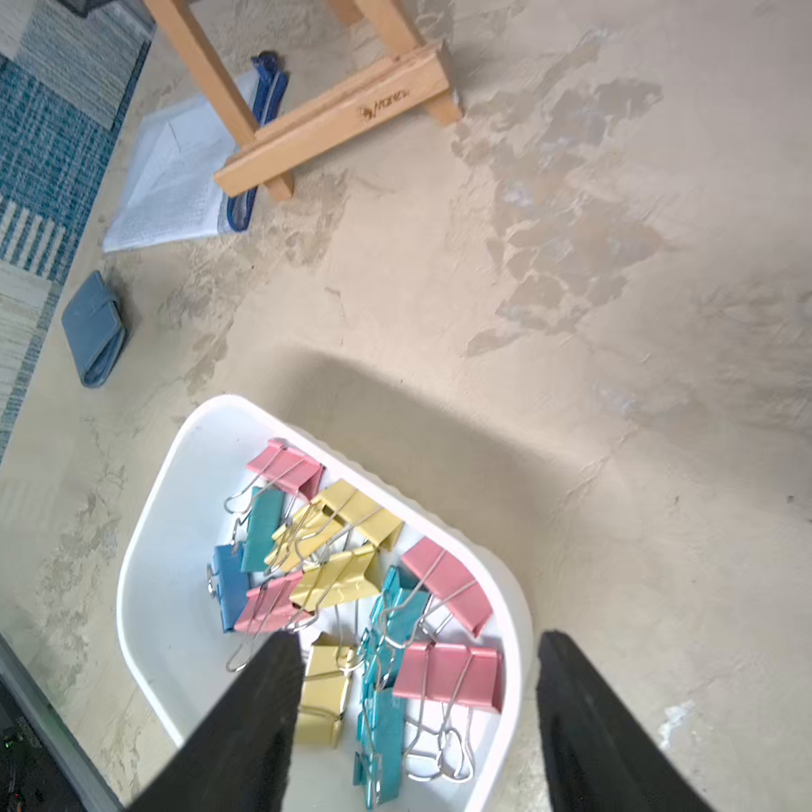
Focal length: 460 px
If a scanner moves across this frame right to left, which of the teal clip near 265,514 or the wooden easel near 405,80 gets scanned earlier?
Answer: The wooden easel.
Suppose the teal clip near 265,514 is dragged straight away from the pink clip near 432,565. Which way does it move in the camera's view, right or left?
Answer: Left.
